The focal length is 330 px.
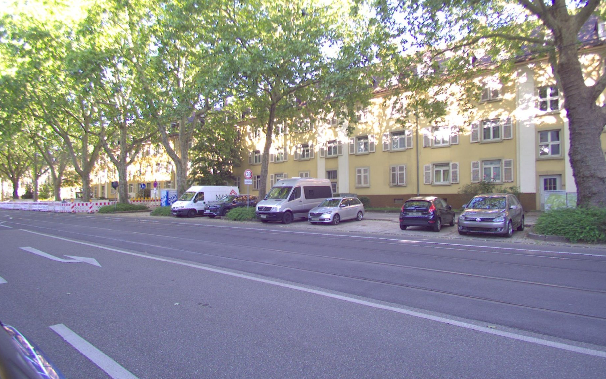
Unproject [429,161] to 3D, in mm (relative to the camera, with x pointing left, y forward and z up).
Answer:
(-10172, 26707, 2161)

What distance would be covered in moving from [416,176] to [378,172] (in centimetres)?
330

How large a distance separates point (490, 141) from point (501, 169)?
215 centimetres

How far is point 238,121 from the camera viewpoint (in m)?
34.3

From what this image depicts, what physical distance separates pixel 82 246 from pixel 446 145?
81.1 ft

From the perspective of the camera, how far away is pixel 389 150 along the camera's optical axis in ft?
94.4

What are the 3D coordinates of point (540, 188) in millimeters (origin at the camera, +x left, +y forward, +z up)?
(-15769, 22320, 89)

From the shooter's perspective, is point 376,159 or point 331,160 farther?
point 331,160

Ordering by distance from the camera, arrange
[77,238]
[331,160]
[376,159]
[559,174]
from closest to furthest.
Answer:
[77,238]
[559,174]
[376,159]
[331,160]

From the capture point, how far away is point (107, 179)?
6238 cm

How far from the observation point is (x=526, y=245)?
32.5 ft

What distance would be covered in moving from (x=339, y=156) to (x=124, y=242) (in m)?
23.4

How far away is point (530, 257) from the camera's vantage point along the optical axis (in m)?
7.59

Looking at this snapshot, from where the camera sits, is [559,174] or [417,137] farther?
[417,137]

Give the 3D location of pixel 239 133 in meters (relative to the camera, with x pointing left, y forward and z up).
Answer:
(7.79, 40.52, 6.75)

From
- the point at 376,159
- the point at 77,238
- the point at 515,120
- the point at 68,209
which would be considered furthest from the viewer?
the point at 68,209

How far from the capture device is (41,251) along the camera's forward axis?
914cm

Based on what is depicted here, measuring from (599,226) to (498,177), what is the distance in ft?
47.5

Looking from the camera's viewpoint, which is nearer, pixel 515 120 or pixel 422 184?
pixel 515 120

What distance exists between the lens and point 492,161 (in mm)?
24321

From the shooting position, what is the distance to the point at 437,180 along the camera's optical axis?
88.1 ft

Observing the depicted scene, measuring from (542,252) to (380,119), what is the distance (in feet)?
73.9

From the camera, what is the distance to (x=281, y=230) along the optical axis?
14.9m
